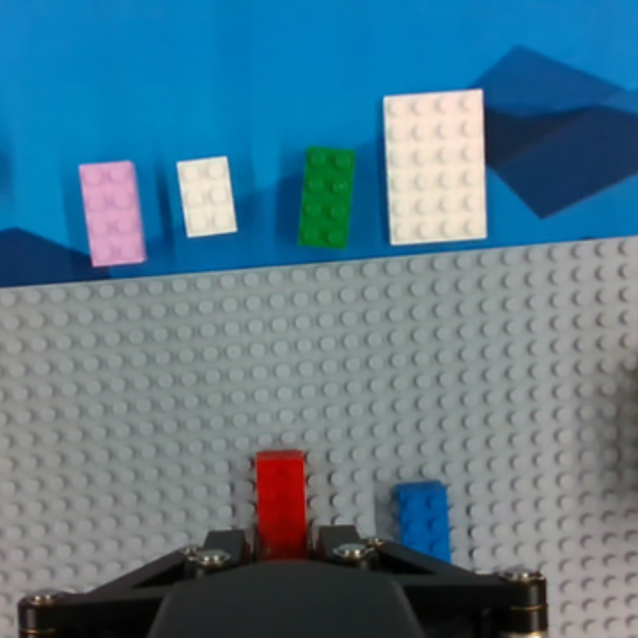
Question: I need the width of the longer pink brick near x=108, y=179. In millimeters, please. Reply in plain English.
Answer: The longer pink brick near x=108, y=179 measures 17 millimeters across.

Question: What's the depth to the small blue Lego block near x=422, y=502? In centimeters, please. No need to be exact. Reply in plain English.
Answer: From the lens, the small blue Lego block near x=422, y=502 is about 27 centimeters away.

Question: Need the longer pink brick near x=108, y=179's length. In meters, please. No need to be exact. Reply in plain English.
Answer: End to end, the longer pink brick near x=108, y=179 spans about 0.03 meters.

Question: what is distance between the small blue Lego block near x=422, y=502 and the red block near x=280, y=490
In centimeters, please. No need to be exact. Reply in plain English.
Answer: A string stretched from the small blue Lego block near x=422, y=502 to the red block near x=280, y=490 would measure 5 centimeters.

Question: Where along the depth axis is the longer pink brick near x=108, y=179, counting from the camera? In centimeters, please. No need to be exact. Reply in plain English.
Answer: The z-distance from the camera to the longer pink brick near x=108, y=179 is 26 centimeters.

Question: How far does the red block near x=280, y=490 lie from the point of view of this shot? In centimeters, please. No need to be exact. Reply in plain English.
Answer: Relative to the camera, the red block near x=280, y=490 sits at a depth of 26 centimeters.

